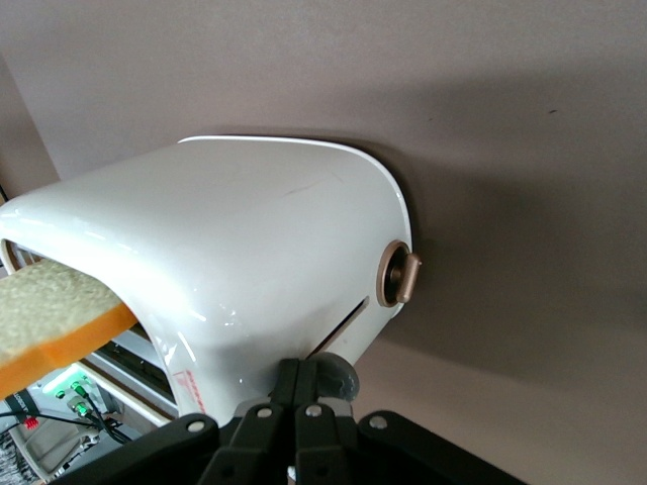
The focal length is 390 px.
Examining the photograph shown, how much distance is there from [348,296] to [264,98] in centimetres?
17.0

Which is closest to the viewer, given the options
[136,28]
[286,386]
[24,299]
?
[286,386]

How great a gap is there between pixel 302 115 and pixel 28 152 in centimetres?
50.6

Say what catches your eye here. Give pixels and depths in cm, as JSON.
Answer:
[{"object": "bronze knob", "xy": [395, 275], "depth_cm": 22.2}, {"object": "bread slice", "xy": [57, 318], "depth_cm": 17.3}]

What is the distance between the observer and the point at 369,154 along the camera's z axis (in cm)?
25.2

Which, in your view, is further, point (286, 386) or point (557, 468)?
point (557, 468)

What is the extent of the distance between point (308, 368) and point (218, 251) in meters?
0.06

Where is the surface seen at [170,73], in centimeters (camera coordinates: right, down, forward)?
(-13.2, -14.3, 32.5)

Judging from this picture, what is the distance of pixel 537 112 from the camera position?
0.19 meters

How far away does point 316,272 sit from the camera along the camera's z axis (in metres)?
0.17

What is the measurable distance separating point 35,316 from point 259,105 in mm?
193

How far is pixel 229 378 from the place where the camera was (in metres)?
0.14

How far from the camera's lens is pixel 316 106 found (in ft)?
0.85

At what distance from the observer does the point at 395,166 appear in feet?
0.81

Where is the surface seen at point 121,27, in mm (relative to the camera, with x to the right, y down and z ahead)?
(-179, -188, 335)

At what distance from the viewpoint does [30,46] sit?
1.417 ft

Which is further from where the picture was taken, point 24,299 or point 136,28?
point 136,28

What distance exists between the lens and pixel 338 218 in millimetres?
188
